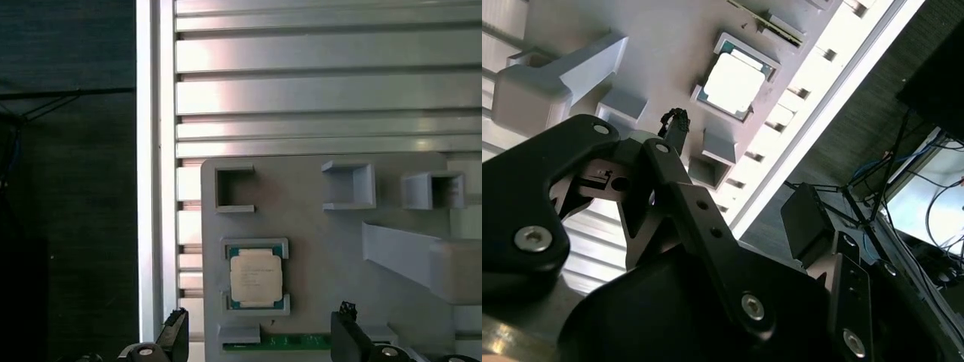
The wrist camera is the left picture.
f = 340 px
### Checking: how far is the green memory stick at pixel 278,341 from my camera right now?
28 centimeters

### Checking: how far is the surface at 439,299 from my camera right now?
29 centimeters

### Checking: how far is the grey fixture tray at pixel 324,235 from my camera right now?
29 centimeters

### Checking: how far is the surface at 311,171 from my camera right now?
30 centimeters

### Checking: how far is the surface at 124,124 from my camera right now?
117 centimeters

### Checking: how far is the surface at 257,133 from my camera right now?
31 centimeters

